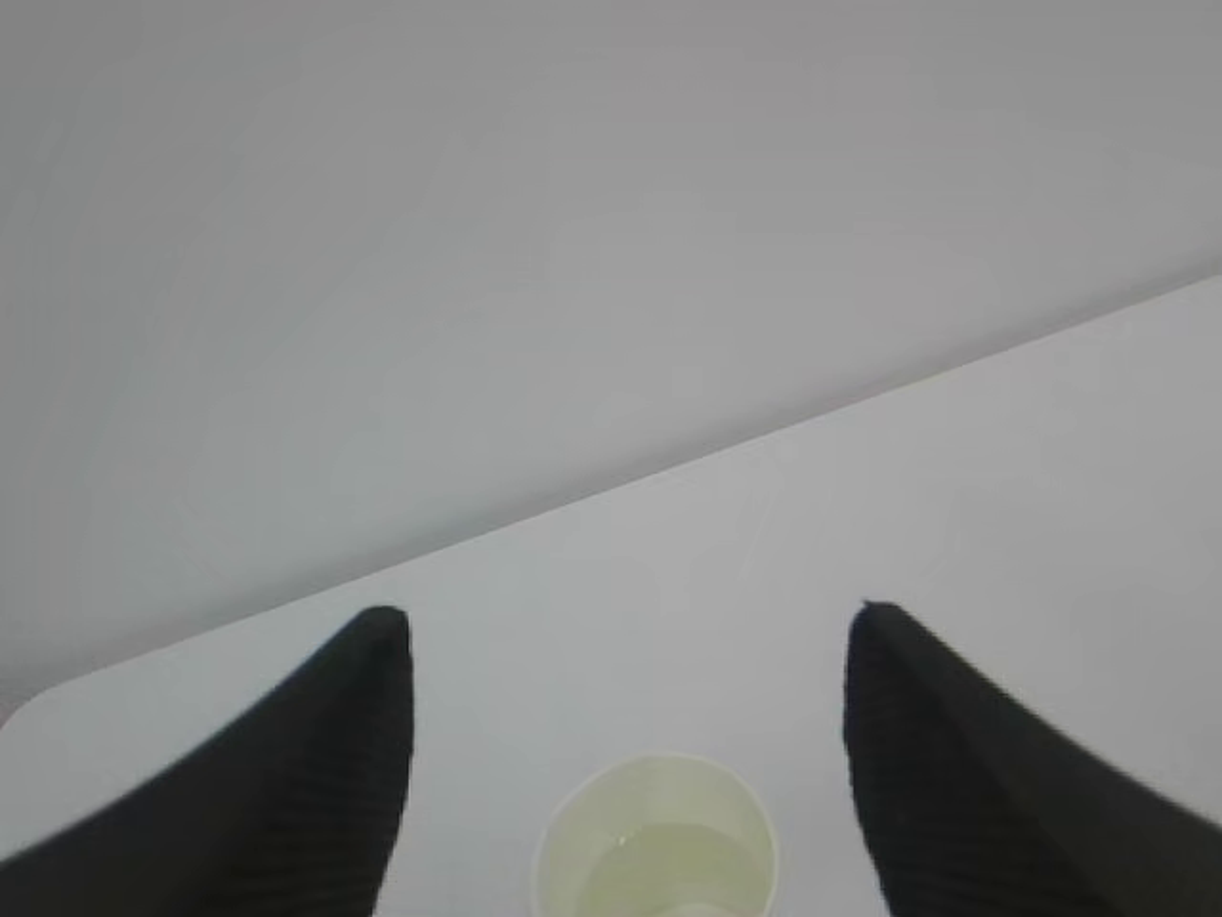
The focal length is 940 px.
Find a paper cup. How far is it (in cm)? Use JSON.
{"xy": [657, 841], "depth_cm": 31.0}
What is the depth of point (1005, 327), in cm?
63.5
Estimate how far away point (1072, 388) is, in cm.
56.7
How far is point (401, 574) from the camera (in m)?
0.566
